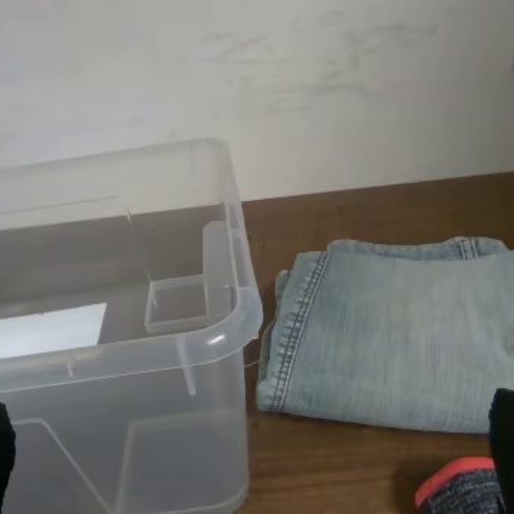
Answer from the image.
> Suppose the container at pixel (37, 286) gets bumped rightward in the photo. Does that move it toward the centre?
yes
> With pixel columns counted from the left edge, is the container at pixel (37, 286)'s column minus the centre column negative or positive?
negative
